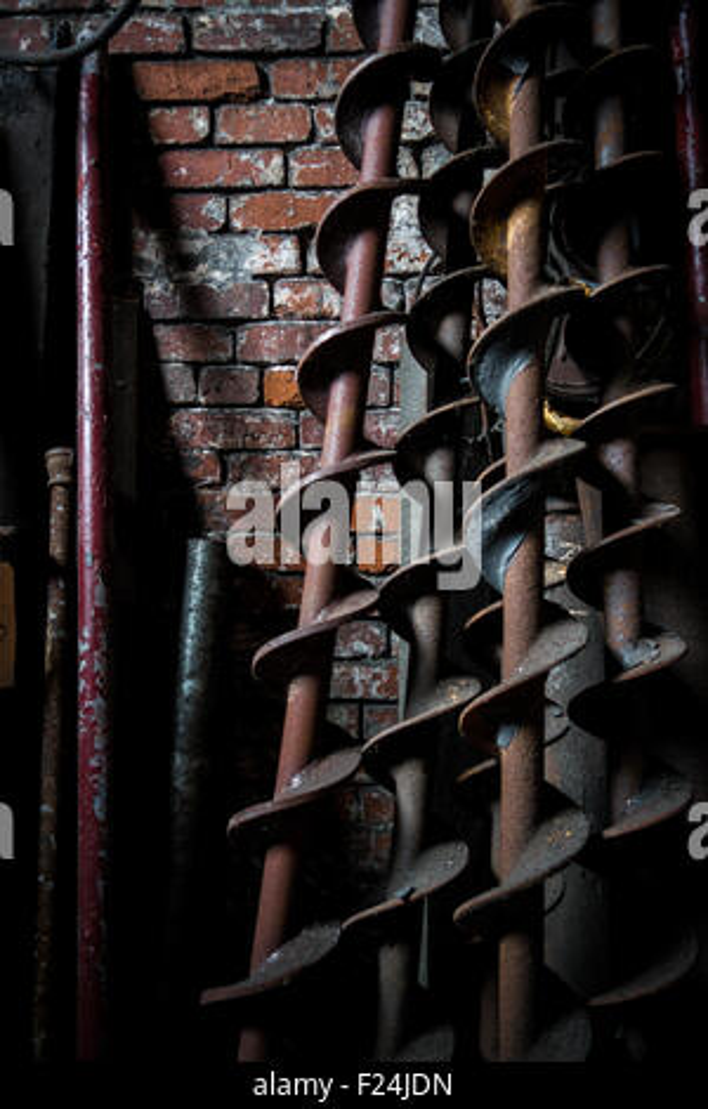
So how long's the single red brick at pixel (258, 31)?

0.22 m

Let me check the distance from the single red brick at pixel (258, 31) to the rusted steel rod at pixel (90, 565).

0.98 m

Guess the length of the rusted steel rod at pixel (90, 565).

1.52 m

